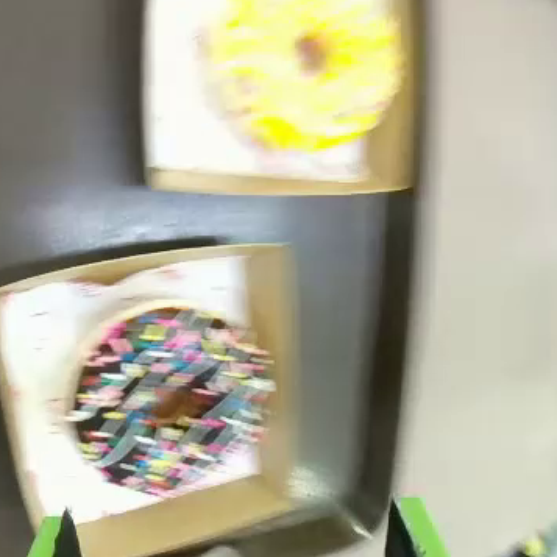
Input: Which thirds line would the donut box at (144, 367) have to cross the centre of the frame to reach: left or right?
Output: Right
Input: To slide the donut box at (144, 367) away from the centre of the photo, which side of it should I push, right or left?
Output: Right
